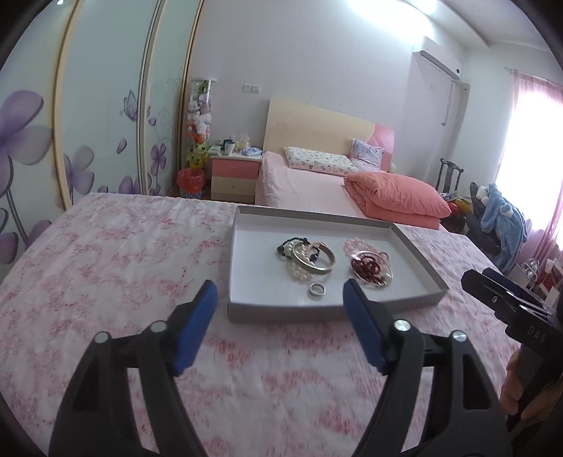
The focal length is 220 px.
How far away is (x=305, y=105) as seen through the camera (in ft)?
6.158

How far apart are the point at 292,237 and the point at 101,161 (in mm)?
1078

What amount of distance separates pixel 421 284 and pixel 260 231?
0.294 metres

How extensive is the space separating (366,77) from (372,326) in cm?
255.4

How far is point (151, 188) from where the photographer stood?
4.717 feet

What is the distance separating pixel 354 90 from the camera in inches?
73.05

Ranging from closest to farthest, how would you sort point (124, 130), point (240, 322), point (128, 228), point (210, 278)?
point (240, 322) < point (210, 278) < point (128, 228) < point (124, 130)

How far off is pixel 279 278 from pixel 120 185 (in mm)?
1251

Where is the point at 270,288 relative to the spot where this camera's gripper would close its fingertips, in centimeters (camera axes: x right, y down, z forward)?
(-1.2, 3.8, 12.9)

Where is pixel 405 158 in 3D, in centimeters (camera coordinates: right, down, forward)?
(159.9, -91.1, 233.3)

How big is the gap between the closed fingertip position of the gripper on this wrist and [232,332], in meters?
0.108

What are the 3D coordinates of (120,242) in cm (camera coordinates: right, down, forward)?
(-24.8, 2.0, 26.8)

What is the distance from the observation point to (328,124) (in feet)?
6.529

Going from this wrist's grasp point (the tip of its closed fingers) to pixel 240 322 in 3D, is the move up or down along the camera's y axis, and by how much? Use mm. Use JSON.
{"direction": "down", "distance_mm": 63}

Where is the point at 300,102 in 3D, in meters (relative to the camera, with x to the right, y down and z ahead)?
(0.196, -1.269, 1.898)

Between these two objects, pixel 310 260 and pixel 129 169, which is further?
pixel 129 169

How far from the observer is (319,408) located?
13.9 centimetres

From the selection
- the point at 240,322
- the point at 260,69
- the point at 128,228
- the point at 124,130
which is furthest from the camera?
the point at 260,69

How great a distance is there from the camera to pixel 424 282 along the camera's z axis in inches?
11.98

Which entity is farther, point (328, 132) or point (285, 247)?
point (328, 132)

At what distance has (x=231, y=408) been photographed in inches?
5.10

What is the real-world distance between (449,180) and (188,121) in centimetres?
298.1

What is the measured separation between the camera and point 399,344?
0.061 m

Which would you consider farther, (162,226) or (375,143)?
(375,143)

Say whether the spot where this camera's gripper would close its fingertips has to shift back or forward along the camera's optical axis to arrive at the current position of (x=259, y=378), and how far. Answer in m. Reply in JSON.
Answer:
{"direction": "forward", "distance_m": 0.030}

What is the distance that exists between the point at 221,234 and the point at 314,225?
16.4cm

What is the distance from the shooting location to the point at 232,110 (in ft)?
6.132
